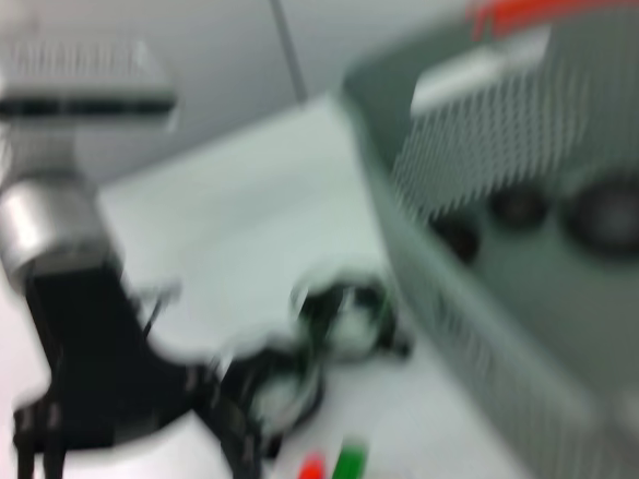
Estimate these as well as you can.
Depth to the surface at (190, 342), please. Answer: The depth is 20.5 in.
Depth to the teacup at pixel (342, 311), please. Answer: The depth is 18.4 in.
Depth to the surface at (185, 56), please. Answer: The depth is 29.5 in.
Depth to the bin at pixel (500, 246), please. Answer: The depth is 20.1 in.
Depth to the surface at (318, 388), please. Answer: The depth is 17.5 in.
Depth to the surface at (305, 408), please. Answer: The depth is 17.2 in.
